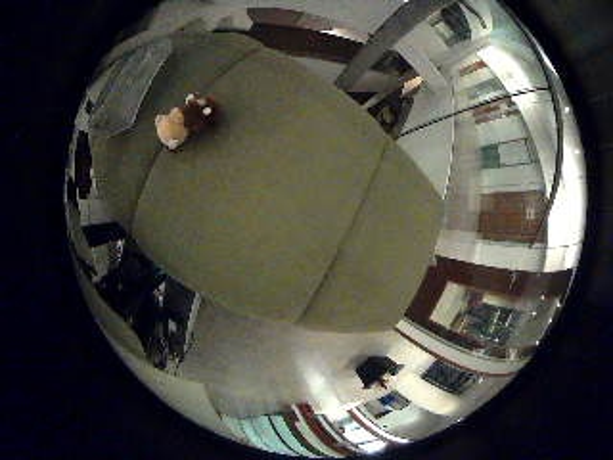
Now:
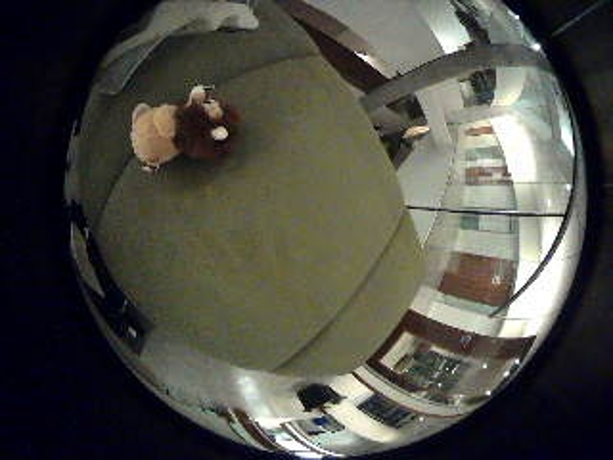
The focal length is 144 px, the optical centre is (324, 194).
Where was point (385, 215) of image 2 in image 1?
[363, 144]
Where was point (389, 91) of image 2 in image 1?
[367, 54]
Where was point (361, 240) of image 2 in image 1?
[341, 166]
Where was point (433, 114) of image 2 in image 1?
[421, 63]
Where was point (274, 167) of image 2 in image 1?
[250, 125]
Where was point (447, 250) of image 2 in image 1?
[475, 193]
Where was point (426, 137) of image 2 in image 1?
[422, 88]
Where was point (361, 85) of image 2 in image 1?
[340, 59]
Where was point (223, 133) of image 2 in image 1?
[210, 109]
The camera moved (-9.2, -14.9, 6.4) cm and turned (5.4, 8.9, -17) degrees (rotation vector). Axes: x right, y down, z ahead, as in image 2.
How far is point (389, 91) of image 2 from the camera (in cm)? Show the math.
In image 1: (367, 54)
Lens distortion: too large to triangulate
Depth by eye ~ 369.0 cm
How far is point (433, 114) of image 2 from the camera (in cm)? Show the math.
In image 1: (421, 63)
Lens distortion: too large to triangulate
Depth by eye ~ 353.9 cm
